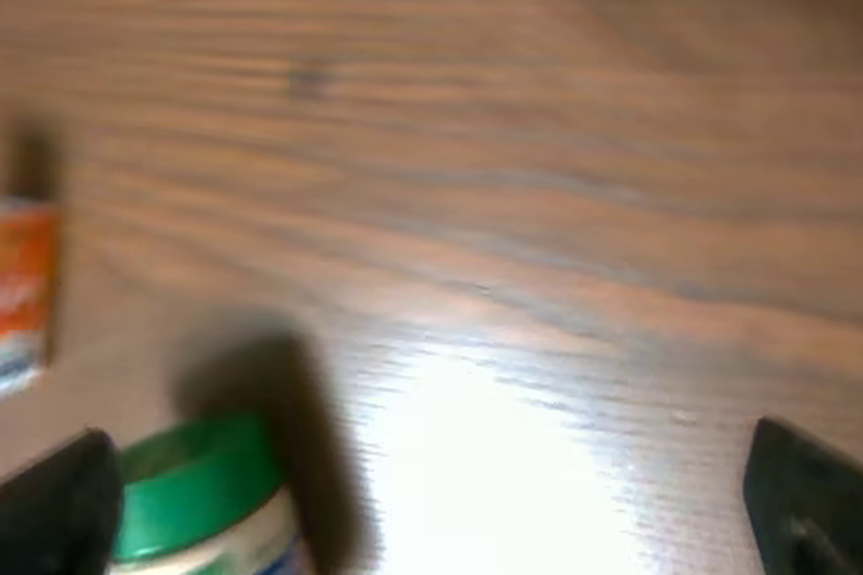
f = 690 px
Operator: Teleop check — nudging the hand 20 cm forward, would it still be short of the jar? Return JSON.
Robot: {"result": false}
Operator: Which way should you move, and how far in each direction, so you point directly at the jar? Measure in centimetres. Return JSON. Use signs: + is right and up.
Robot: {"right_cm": -6.4, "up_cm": -10.5}
